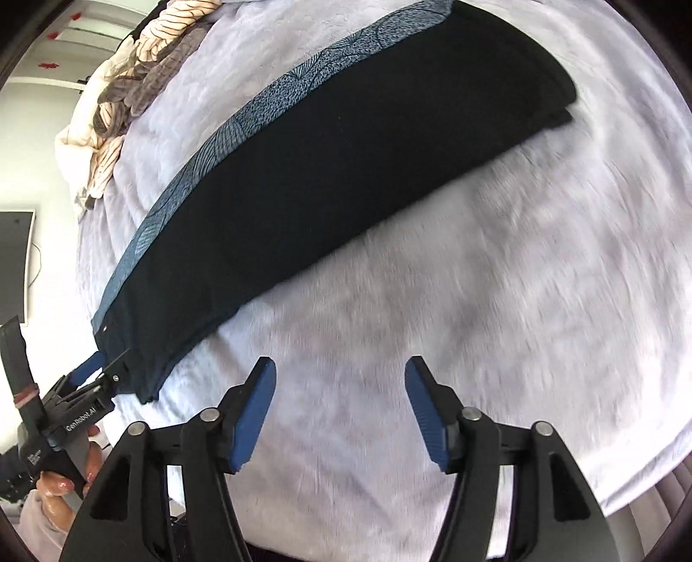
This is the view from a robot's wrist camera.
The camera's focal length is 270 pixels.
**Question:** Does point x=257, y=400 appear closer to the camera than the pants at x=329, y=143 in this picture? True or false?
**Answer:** true

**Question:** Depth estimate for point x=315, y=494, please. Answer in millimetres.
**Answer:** Estimated at 161 mm.

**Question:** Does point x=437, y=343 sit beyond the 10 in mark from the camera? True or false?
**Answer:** false

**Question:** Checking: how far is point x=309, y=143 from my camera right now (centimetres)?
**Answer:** 16.8 cm.

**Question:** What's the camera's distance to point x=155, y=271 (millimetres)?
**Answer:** About 262 mm.

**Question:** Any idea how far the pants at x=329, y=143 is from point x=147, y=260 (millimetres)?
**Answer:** I get 270 mm.

